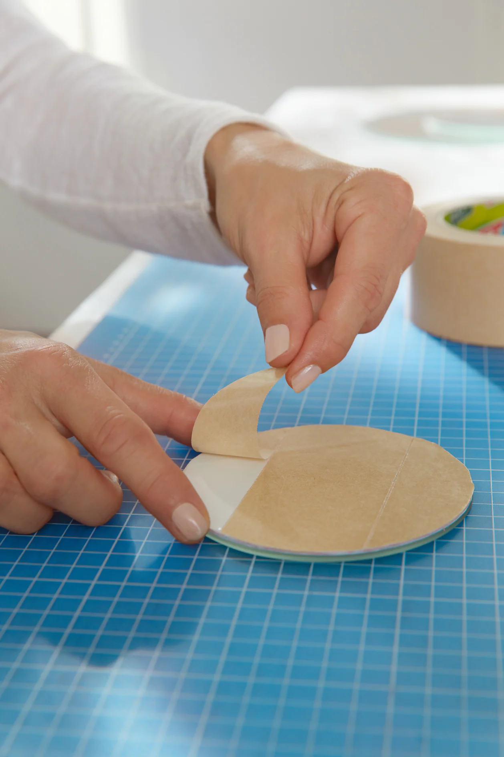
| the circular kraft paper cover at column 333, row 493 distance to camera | 41.8 centimetres. |
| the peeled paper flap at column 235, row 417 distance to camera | 43.7 centimetres. |
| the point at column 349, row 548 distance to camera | 39.0 centimetres. |
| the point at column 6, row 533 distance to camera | 42.4 centimetres. |
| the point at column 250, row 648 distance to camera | 36.3 centimetres. |
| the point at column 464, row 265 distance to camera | 53.4 centimetres. |
